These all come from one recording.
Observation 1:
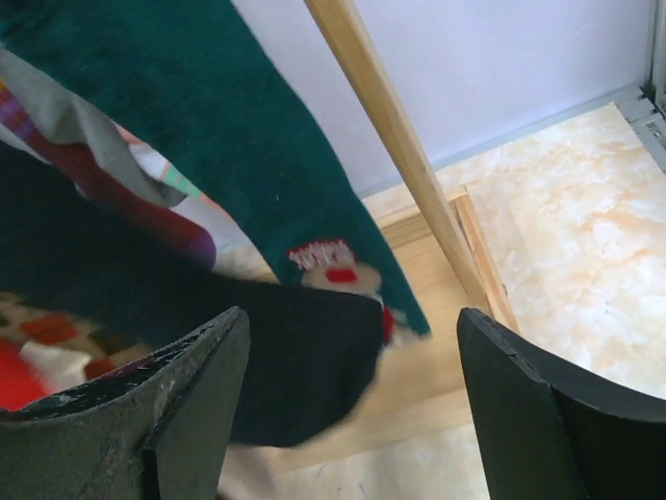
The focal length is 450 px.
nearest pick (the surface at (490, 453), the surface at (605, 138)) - the surface at (490, 453)
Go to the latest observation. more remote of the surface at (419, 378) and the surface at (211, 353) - the surface at (419, 378)
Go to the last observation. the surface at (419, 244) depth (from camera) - 0.540 metres
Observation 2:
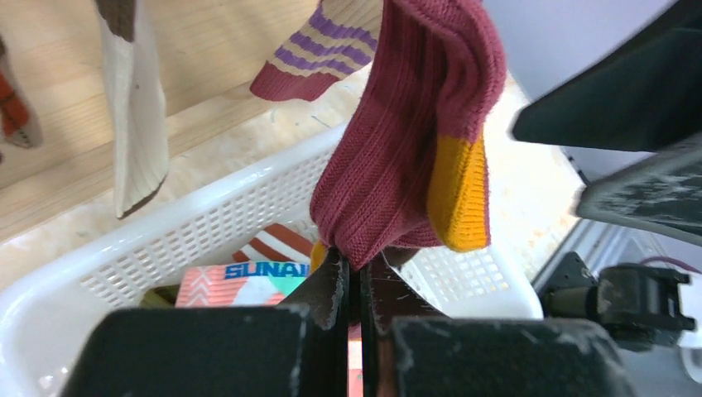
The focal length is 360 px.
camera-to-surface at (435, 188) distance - 0.098 metres
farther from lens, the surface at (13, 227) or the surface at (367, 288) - the surface at (13, 227)
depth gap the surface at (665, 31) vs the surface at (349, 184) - 0.028 metres
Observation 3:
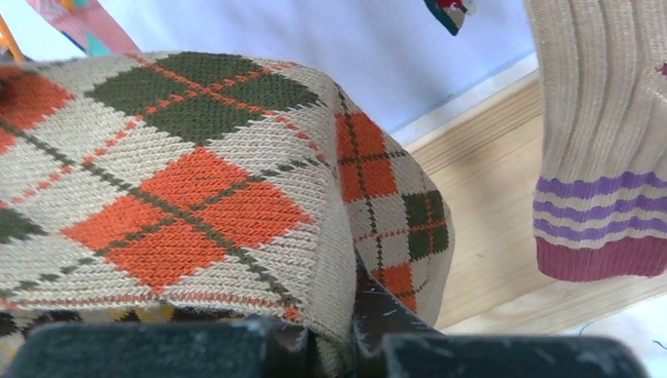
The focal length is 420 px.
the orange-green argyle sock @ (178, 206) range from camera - 0.090 metres
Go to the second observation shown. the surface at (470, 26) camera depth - 0.077 metres
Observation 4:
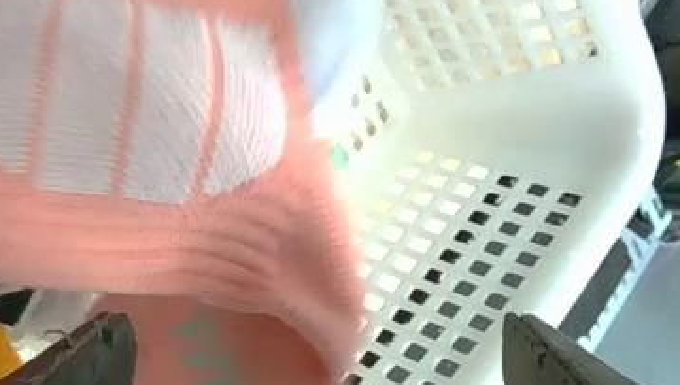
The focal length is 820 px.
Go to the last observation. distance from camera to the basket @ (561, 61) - 0.317 metres
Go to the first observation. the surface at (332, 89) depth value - 0.529 metres
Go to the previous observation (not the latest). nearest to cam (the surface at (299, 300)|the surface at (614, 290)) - the surface at (299, 300)
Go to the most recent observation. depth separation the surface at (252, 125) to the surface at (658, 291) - 0.377 metres
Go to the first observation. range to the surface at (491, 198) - 0.530 metres
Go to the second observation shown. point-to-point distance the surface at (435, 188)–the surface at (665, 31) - 0.121 metres
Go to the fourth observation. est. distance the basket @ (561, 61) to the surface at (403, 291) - 0.107 metres
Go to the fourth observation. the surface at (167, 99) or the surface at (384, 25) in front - the surface at (167, 99)
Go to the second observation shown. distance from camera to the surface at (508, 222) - 0.507 metres
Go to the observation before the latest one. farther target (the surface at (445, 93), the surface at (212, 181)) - the surface at (445, 93)
